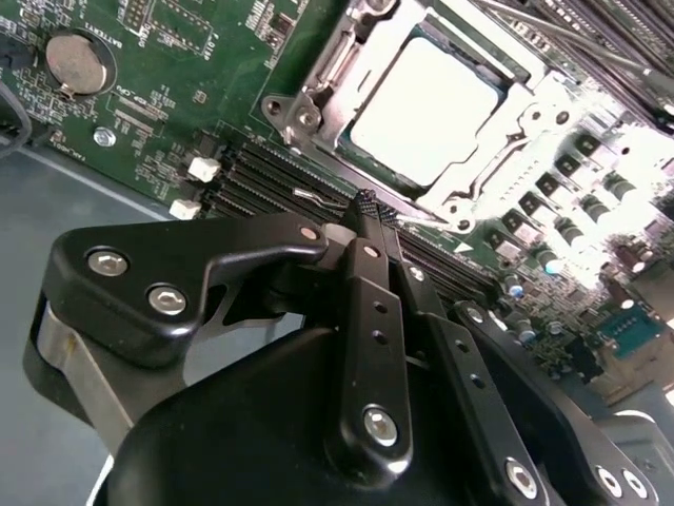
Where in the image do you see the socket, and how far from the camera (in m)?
[316, 79], 0.146 m

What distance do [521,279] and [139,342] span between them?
180mm

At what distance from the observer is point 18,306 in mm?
227

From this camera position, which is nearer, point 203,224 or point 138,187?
point 203,224

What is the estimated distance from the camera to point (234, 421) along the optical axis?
61 millimetres

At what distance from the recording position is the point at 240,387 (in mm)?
67

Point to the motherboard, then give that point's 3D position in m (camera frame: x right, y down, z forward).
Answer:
(157, 117), at (-0.069, -0.052, 0.161)

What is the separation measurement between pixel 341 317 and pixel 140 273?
41mm

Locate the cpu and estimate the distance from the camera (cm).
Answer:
(421, 111), 14.9 cm

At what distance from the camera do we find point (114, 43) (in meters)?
0.146

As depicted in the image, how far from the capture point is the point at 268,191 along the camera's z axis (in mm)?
173

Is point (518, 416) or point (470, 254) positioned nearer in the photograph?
point (518, 416)

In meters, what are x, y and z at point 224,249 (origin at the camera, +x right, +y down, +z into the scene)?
(-0.024, 0.000, 0.091)

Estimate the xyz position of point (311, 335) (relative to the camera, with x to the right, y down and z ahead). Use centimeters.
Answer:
(-0.5, 1.7, 8.5)

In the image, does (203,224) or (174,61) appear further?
(174,61)

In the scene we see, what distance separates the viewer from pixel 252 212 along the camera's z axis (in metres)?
0.183

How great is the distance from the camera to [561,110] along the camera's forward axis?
154 mm

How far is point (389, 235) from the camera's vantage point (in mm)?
140

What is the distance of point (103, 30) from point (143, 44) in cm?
1.4

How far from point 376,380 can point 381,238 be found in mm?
68
